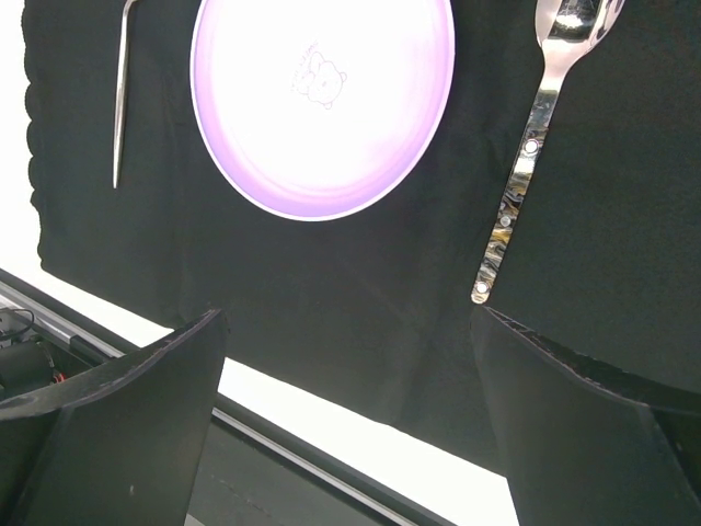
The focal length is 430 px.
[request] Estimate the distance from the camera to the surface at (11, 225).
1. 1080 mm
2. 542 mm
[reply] 2
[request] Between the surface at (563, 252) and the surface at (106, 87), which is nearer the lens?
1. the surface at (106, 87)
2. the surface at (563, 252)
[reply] 2
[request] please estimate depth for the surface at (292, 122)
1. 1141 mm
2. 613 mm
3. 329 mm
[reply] 3
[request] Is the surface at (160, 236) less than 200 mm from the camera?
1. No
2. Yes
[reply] 1
